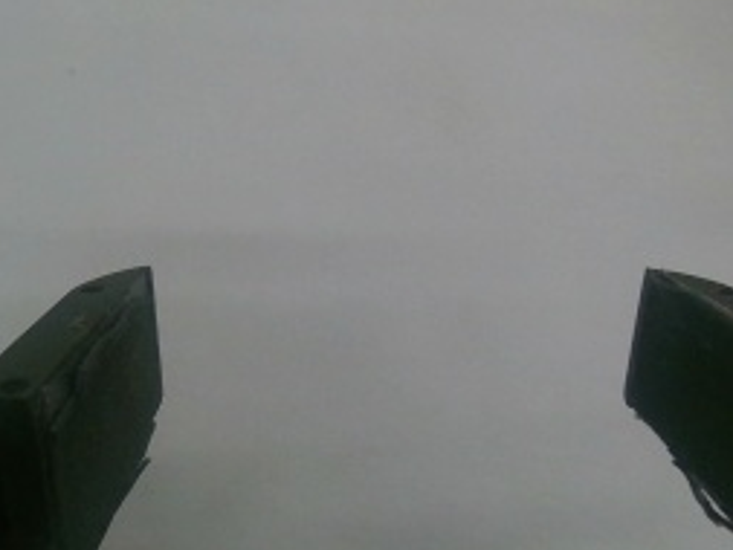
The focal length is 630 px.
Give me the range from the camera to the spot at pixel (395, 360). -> Roughly 5.8 inches.
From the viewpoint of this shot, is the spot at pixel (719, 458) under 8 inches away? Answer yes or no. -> yes
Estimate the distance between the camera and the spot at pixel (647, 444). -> It's about 5.8 inches away.
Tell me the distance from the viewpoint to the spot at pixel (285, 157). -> The depth is 7.3 inches.
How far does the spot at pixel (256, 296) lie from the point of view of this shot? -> I'd say 5.9 inches.
